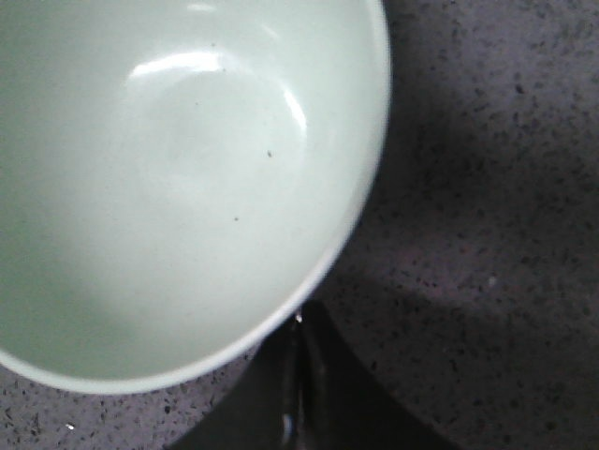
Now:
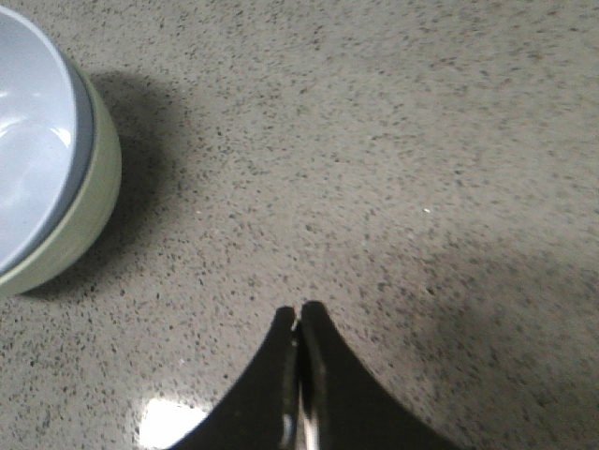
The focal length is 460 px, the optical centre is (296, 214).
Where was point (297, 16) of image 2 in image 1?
out of view
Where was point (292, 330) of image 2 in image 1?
on the gripper
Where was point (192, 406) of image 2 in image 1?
out of view
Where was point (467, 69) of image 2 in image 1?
out of view
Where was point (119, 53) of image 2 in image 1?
out of view
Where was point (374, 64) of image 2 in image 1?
out of view
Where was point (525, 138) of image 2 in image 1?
out of view
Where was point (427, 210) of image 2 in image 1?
out of view
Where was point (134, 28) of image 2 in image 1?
out of view
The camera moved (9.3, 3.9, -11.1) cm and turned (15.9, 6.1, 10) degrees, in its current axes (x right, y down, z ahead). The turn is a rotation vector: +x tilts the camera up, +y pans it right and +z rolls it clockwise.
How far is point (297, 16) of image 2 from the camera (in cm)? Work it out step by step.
In image 1: out of view, so can't triangulate
Estimated depth ≈ 27.9 cm
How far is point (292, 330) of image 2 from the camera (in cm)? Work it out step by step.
In image 1: it moves with the camera, so can't triangulate
Estimated depth ≈ 9.8 cm
